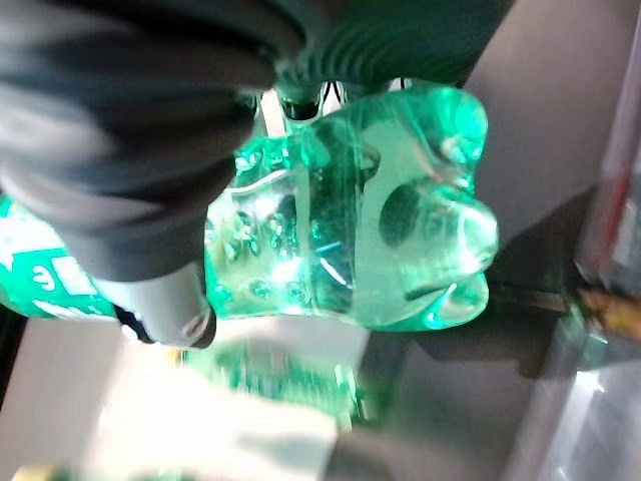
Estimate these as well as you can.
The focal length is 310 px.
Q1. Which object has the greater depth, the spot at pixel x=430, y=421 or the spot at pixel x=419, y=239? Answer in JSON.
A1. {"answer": "spot at pixel x=430, y=421"}

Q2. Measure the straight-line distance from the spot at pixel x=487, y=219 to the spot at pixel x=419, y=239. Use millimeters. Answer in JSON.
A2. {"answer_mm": 19}

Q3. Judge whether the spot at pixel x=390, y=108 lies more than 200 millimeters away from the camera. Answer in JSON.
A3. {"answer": false}

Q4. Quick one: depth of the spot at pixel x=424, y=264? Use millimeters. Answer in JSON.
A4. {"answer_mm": 96}

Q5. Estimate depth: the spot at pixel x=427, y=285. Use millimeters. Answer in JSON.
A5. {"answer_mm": 98}

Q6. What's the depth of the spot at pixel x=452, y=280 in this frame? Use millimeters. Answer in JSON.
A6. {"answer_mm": 96}

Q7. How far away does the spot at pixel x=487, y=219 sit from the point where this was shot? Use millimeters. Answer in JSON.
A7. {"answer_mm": 91}

